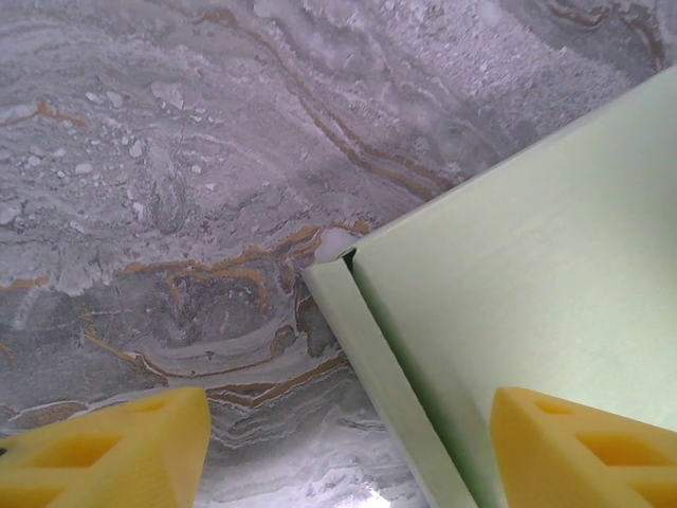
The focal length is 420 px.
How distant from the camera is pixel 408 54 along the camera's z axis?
6.36 inches

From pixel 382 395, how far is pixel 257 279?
0.185 ft

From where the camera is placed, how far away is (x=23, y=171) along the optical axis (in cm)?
11.7

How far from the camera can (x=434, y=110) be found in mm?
161

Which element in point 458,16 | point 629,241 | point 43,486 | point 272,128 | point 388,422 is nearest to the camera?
point 43,486

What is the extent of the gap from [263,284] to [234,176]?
0.119 ft

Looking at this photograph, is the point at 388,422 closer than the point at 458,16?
Yes

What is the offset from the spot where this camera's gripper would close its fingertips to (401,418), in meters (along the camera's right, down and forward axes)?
(0.012, 0.003, 0.003)

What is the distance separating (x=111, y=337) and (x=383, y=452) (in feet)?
0.299

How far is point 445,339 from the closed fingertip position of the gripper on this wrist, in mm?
29

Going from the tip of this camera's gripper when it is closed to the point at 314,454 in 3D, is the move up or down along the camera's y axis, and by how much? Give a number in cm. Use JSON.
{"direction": "down", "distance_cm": 2.7}

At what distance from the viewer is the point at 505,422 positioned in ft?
0.281

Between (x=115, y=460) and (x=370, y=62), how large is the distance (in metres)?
0.147

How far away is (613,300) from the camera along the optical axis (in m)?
0.115

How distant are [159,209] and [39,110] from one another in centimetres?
4.4

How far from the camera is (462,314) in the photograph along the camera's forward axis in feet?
0.339

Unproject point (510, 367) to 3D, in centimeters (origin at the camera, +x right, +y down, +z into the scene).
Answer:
(4.2, 2.8, 10.4)

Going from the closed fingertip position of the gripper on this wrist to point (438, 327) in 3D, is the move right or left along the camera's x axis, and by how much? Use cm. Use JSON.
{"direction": "right", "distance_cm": 2.2}

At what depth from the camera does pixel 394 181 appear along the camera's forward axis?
151 mm

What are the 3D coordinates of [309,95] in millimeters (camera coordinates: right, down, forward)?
(-12, -56, 146)

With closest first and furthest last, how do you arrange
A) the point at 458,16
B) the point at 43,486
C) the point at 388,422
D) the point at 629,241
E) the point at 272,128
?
the point at 43,486
the point at 388,422
the point at 629,241
the point at 272,128
the point at 458,16

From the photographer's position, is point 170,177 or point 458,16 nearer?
point 170,177

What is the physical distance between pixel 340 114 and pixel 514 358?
0.099 metres

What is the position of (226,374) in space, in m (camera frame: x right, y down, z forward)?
(-0.035, 0.036, 0.125)

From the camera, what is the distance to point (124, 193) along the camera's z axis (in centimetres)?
12.4

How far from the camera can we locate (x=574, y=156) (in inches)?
4.76

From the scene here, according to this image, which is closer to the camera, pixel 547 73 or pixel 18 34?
pixel 18 34
